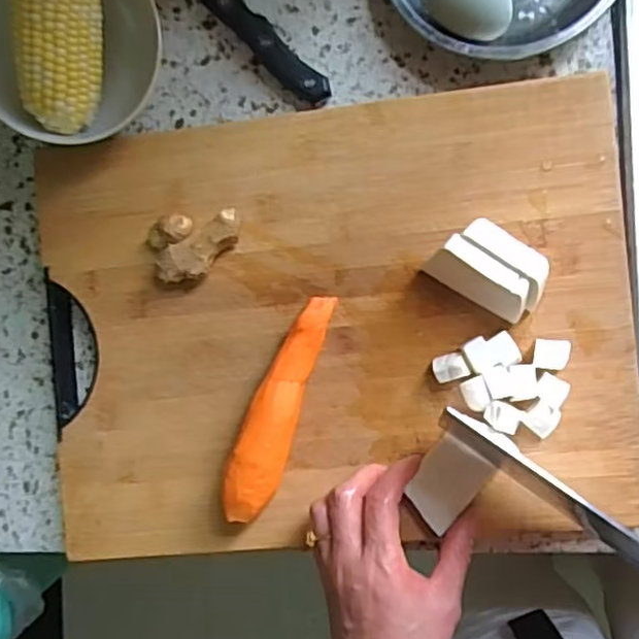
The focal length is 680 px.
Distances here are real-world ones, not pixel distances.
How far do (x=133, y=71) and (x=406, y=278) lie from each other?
244mm

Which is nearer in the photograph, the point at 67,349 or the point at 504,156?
the point at 504,156

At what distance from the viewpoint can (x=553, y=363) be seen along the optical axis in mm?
414

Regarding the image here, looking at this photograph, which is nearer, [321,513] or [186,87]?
[321,513]

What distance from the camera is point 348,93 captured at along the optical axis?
49.0 centimetres

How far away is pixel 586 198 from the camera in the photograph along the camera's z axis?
0.430 metres

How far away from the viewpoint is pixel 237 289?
47.4 centimetres

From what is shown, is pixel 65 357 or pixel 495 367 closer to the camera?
pixel 495 367

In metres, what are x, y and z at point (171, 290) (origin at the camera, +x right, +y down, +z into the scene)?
(-0.101, -0.020, 0.481)

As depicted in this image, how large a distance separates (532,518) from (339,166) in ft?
0.866

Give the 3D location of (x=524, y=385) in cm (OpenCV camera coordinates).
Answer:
(12.9, 4.2, 41.8)

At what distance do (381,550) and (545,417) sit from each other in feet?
0.438

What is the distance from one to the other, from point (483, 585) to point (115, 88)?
2.329 ft

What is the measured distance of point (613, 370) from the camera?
0.419 metres

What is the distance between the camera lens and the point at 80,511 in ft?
1.585

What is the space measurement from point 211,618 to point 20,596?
0.793 metres

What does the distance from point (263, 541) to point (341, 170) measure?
0.255 meters

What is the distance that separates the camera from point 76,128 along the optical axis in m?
0.486

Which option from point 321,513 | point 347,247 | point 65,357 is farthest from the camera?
point 65,357

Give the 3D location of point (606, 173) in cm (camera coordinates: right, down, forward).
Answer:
(18.5, -9.4, 42.8)

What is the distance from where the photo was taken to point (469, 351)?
0.426 metres

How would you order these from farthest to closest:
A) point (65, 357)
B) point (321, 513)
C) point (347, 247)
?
point (65, 357) → point (347, 247) → point (321, 513)

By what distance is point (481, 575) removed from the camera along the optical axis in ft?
2.798
